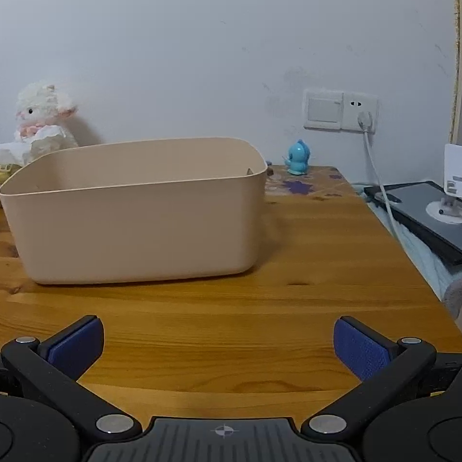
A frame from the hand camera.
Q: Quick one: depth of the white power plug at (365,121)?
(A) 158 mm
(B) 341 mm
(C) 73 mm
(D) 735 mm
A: (D) 735 mm
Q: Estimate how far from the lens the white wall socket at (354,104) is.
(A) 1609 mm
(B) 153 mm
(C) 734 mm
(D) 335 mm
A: (C) 734 mm
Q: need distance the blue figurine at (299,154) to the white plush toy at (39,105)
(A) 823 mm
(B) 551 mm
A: (B) 551 mm
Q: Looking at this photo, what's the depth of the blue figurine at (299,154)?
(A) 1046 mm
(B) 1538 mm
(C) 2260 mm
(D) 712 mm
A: (D) 712 mm
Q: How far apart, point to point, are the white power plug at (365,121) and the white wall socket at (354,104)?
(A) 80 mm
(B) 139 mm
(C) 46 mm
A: (C) 46 mm
